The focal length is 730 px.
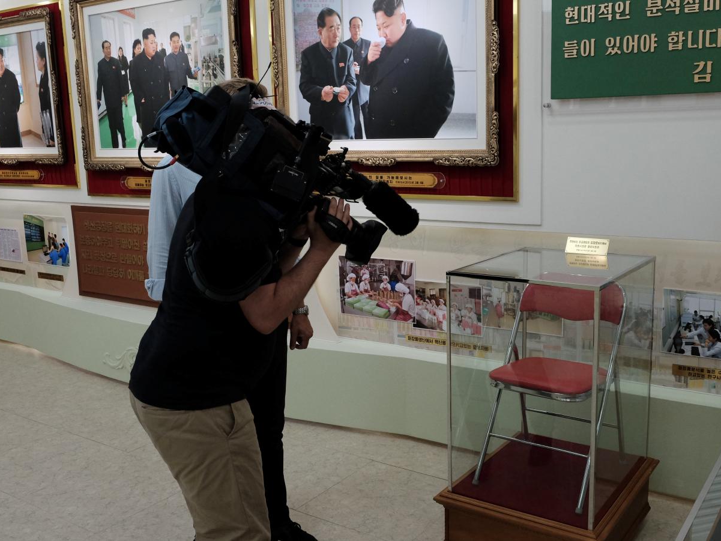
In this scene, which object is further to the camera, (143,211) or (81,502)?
(143,211)

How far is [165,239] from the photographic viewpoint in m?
3.16

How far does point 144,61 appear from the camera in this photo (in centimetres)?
537

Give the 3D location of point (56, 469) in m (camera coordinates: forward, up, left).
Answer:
(4.17, -1.13, 1.73)

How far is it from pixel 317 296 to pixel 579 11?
7.55 ft

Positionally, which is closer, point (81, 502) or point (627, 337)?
point (627, 337)

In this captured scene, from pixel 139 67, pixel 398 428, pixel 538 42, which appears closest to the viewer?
pixel 538 42

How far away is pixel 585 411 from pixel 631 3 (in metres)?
1.89

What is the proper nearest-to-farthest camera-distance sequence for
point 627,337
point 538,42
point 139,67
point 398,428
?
1. point 627,337
2. point 538,42
3. point 398,428
4. point 139,67

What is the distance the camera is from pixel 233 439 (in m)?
2.21

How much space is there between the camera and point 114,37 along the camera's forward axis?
550cm

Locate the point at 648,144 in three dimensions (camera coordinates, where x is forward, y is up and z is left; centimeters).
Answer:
(356, 61, -140)

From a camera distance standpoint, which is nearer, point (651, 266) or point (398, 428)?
point (651, 266)

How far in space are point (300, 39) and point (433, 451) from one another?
2.62m

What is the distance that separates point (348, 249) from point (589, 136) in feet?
6.70

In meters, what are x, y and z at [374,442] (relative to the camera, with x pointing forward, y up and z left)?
(4.43, -1.04, -0.09)

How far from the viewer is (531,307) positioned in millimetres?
2950

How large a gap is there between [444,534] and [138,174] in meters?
3.68

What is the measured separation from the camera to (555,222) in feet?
12.7

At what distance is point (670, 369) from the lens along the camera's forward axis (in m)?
3.73

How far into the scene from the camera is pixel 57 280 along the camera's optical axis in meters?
6.53

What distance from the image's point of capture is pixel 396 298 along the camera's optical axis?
4.55 metres

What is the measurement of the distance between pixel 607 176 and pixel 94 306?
4.23m
